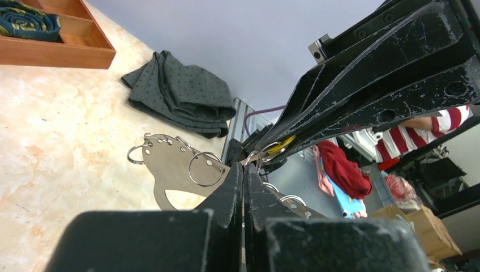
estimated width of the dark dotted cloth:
253 millimetres
